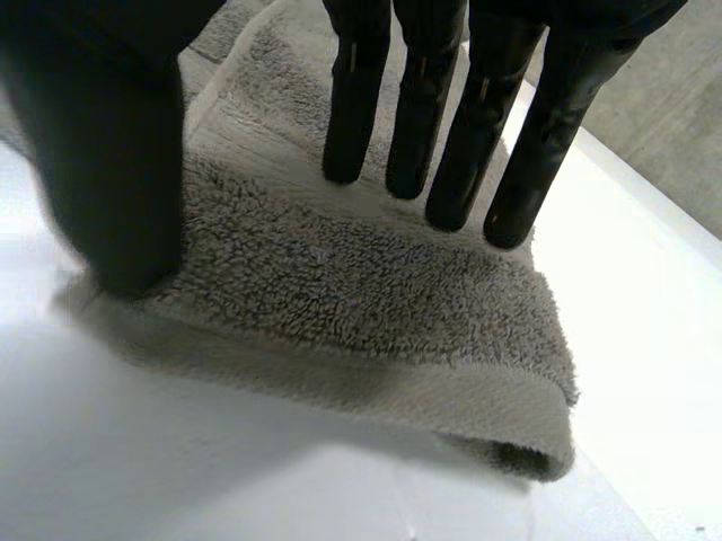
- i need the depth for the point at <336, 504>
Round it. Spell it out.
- Four inches.
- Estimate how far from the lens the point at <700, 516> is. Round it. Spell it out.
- Six inches.
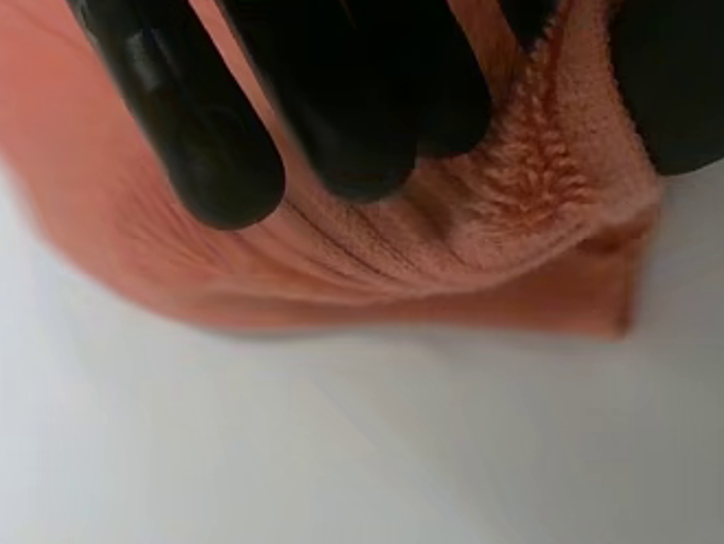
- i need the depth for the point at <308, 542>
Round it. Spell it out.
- Ten inches.
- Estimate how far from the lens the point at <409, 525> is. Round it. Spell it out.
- Nine inches.
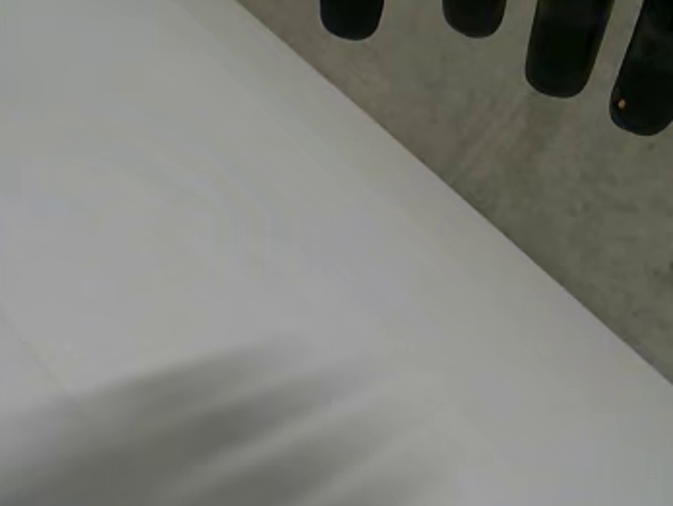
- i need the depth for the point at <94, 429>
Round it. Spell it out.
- Nine inches.
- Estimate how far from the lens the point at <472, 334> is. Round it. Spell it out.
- Eighteen inches.
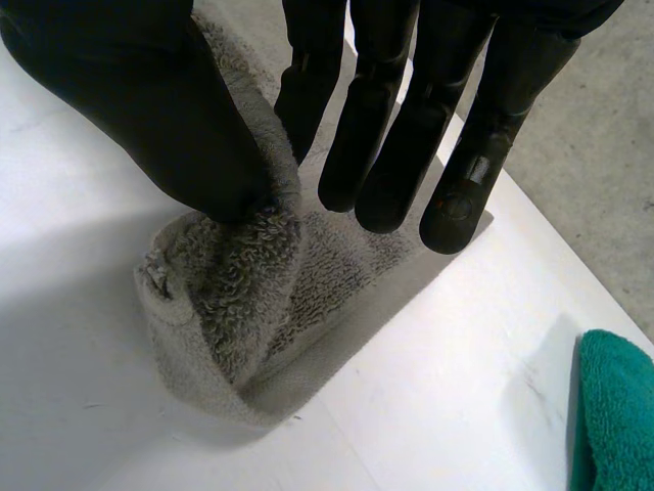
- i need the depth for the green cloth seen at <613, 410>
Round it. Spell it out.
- Ten inches.
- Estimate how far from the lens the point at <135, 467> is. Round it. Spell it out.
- Five inches.
